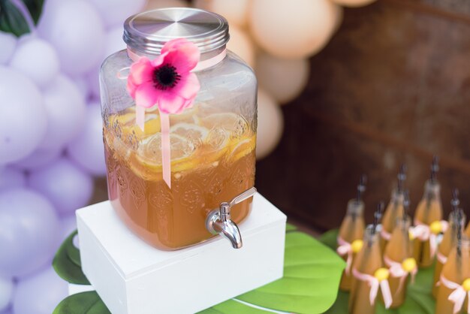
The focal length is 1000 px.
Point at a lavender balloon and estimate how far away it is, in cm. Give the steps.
Location: (63, 112)
Edge pixels: (58, 145), (67, 77)
Span in the image = sqrt((67 - 58)^2 + (145 - 77)^2) = 69 px
Actual span ≈ 9.8 cm
Distance = focal length * actual span / span in the image = 1000 * 9.8 / 69 = 142.0 cm
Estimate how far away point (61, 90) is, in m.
1.44
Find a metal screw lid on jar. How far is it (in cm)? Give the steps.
Location: (174, 28)
Edge pixels: (124, 31), (227, 28)
Span in the image = sqrt((227 - 124)^2 + (31 - 28)^2) = 103 px
Actual span ≈ 11.6 cm
Distance = focal length * actual span / span in the image = 1000 * 11.6 / 103 = 112.6 cm
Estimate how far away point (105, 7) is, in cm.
149.3
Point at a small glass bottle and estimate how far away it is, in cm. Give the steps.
Location: (352, 234)
Edge pixels: (343, 290), (363, 176)
Span in the image = sqrt((363 - 343)^2 + (290 - 176)^2) = 116 px
Actual span ≈ 17.1 cm
Distance = focal length * actual span / span in the image = 1000 * 17.1 / 116 = 147.4 cm
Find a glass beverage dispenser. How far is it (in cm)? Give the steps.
Location: (185, 143)
Edge pixels: (172, 10), (185, 246)
Span in the image = sqrt((185 - 172)^2 + (246 - 10)^2) = 236 px
Actual span ≈ 27.0 cm
Distance = focal length * actual span / span in the image = 1000 * 27.0 / 236 = 114.4 cm
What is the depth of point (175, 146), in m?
1.11
